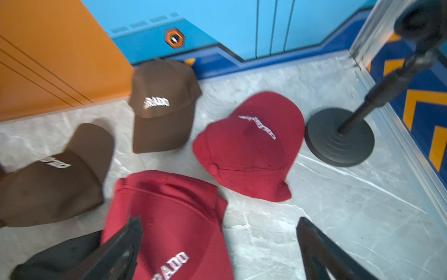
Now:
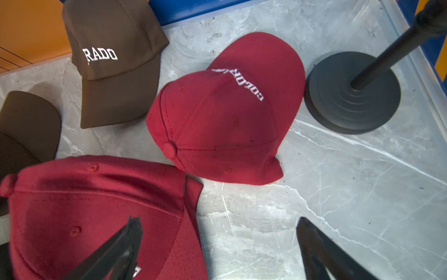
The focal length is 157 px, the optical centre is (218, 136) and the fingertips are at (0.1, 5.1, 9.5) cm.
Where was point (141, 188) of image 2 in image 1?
[190, 197]
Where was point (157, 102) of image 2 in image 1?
[203, 137]
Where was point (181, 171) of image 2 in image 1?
[215, 188]
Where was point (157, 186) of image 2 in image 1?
[200, 197]
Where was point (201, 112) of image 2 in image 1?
[237, 145]
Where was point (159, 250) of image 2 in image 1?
[199, 247]
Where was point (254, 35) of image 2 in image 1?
[266, 93]
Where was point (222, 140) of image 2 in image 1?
[250, 164]
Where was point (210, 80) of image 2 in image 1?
[240, 124]
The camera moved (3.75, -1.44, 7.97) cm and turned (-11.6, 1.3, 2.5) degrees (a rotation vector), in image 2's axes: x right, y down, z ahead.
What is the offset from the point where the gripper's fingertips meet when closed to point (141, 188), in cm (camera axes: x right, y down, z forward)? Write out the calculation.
Same point in image 1: (190, 197)
Lens distortion: small
With the camera's turn undone = (190, 197) rotated by (11.6, -1.3, -2.5) degrees = (190, 164)
Disparity in x = 190 − 141 = 49 px
Pixels from centre = 190 − 218 = -28 px
Depth = (focal length × move right − pixels from centre × move ahead) / disparity = (157 × 3.75 − (-28) × 7.97) / 49 = (588.75 − (-223.16)) / 49 = 811.91 / 49 = 16.6 cm
Right of the camera ≈ -8.2 cm
Down from the camera ≈ 5.1 cm
Offset = (right, down, depth) − fingertips = (-8.2, 5.1, 16.6) − (0.1, 5.1, 9.5) = (-8.3, 0.0, 7.1) cm
Between the fingers? no
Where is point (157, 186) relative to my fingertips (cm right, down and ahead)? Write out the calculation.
Same point in image 1: (200, 197)
Lens distortion: small
With the camera's turn undone = (200, 197) rotated by (11.6, -1.3, -2.5) degrees = (199, 164)
Disparity in x = 199 − 157 = 42 px
Pixels from centre = 199 − 218 = -19 px
Depth = (focal length × move right − pixels from centre × move ahead) / disparity = (157 × 3.75 − (-19) × 7.97) / 42 = (588.75 − (-151.43)) / 42 = 740.18 / 42 = 17.6 cm
Right of the camera ≈ -6.8 cm
Down from the camera ≈ 5.1 cm
Offset = (right, down, depth) − fingertips = (-6.8, 5.1, 17.6) − (0.1, 5.1, 9.5) = (-6.9, 0.0, 8.1) cm
Between the fingers? no
